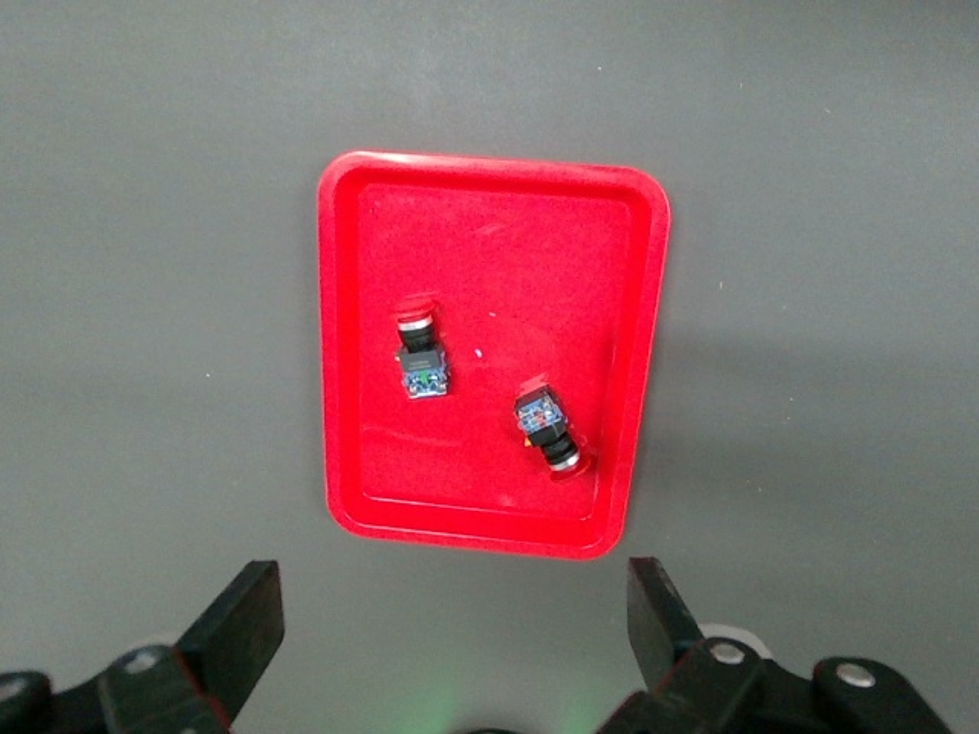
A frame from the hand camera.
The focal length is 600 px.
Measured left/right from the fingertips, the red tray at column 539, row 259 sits 0.046 m right.
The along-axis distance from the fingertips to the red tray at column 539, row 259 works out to 0.322 m.
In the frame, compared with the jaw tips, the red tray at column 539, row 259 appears higher.
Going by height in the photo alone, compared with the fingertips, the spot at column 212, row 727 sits lower.
